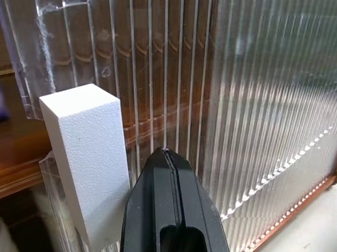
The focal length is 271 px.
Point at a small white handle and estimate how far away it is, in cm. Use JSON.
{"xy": [88, 156], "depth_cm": 8.1}
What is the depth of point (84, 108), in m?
0.078
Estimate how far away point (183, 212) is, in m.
0.073
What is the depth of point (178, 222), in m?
0.071
